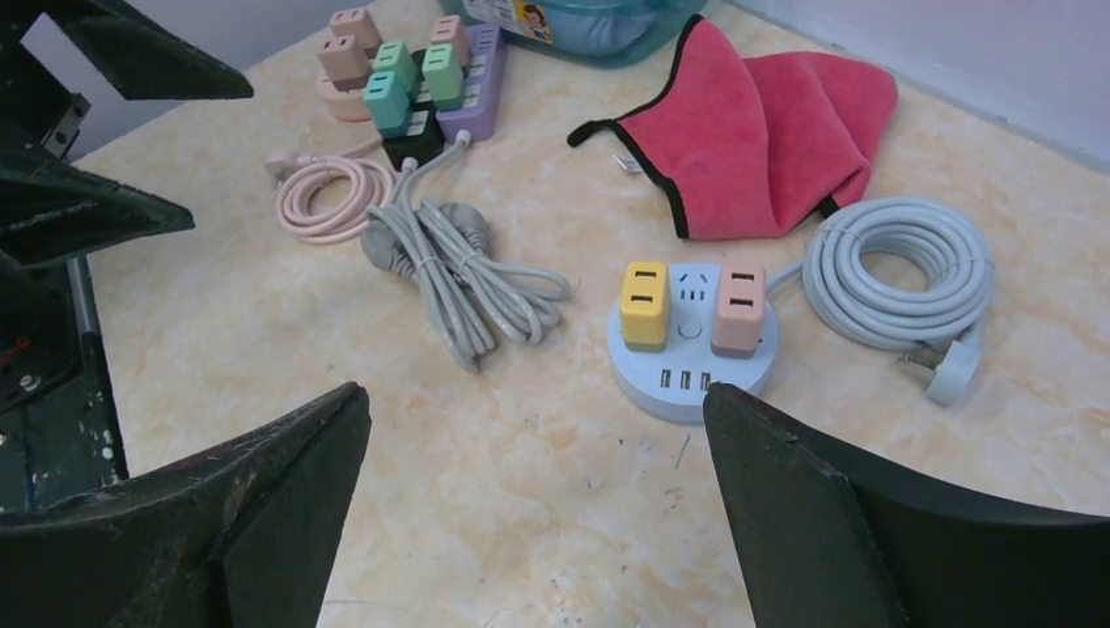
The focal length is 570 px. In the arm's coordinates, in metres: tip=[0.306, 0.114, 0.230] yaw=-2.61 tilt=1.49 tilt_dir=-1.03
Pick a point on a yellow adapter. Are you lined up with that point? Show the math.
Yellow adapter: pixel (645, 293)
Going straight down, the gripper lands at: (607, 571)
Error right in the image ≈ 0.037 m
Error up in the image ≈ 0.136 m
Image right, in the arm's axes = (cos(yaw), sin(yaw)) = (cos(-2.61), sin(-2.61)) = (-0.862, -0.507)
Image up, in the arm's axes = (-sin(yaw), cos(yaw)) = (0.507, -0.862)
Move = error right · image right + error up · image up = 0.037 · (-0.862, -0.507) + 0.136 · (0.507, -0.862) = (0.037, -0.136) m
New position = tip + move = (0.306, 0.114) + (0.037, -0.136) = (0.343, -0.022) m
Distance to move = √(0.037² + (-0.136)²) = 0.141 m
Lined up (within 0.02 m)? 0.141 ≥ 0.02, so no
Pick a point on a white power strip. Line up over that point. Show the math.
White power strip: pixel (664, 378)
Going straight down, the gripper lands at: (607, 571)
Error right in the image ≈ 0.044 m
Error up in the image ≈ 0.104 m
Image right, in the arm's axes = (cos(yaw), sin(yaw)) = (cos(-2.61), sin(-2.61)) = (-0.862, -0.507)
Image up, in the arm's axes = (-sin(yaw), cos(yaw)) = (0.507, -0.862)
Move = error right · image right + error up · image up = 0.044 · (-0.862, -0.507) + 0.104 · (0.507, -0.862) = (0.015, -0.112) m
New position = tip + move = (0.306, 0.114) + (0.015, -0.112) = (0.321, 0.002) m
Distance to move = √(0.015² + (-0.112)²) = 0.113 m
Already lined up (within 0.02 m)? 0.113 ≥ 0.02, so no
